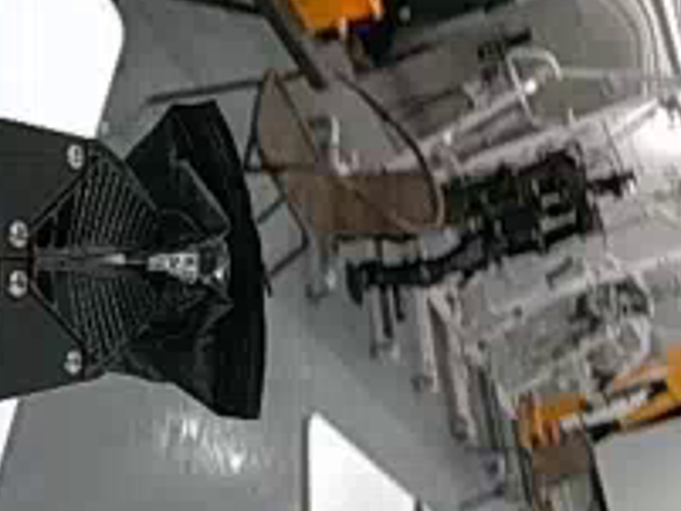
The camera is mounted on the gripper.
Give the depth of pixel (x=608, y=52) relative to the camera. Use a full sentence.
Looking through the camera, pixel (x=608, y=52) is about 489.9 centimetres away.

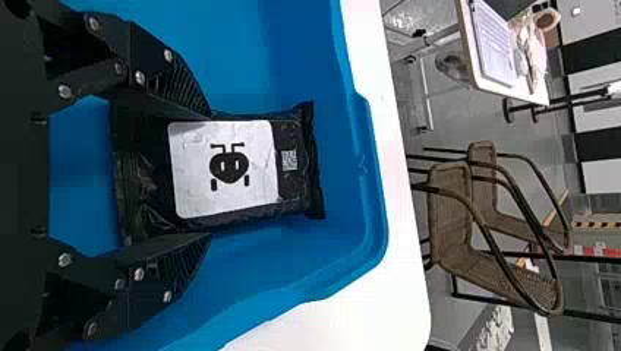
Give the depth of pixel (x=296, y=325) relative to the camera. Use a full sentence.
Looking through the camera, pixel (x=296, y=325) is about 26.3 centimetres away.

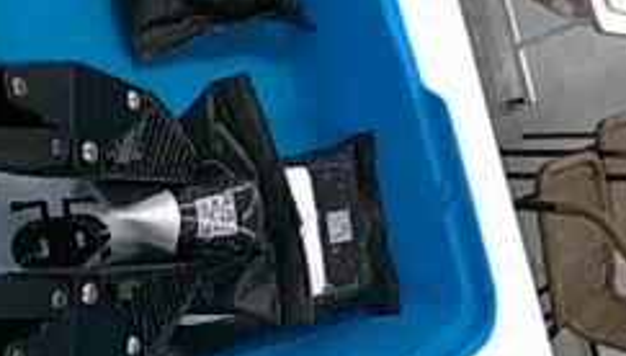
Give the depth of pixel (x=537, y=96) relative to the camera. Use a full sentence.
Looking through the camera, pixel (x=537, y=96) is about 224.5 centimetres away.

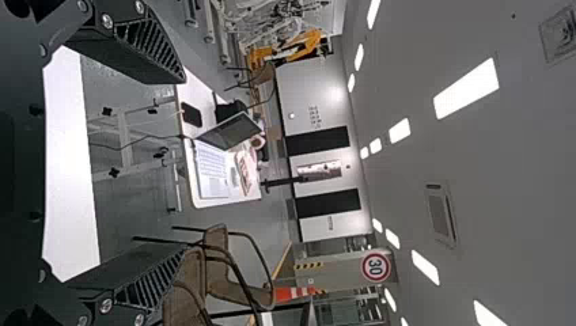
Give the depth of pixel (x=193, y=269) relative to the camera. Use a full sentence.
Looking through the camera, pixel (x=193, y=269) is about 158.2 centimetres away.

